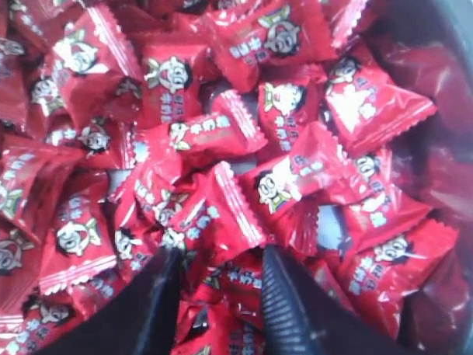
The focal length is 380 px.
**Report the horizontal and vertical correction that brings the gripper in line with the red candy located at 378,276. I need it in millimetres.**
Right by 52 mm, down by 5 mm

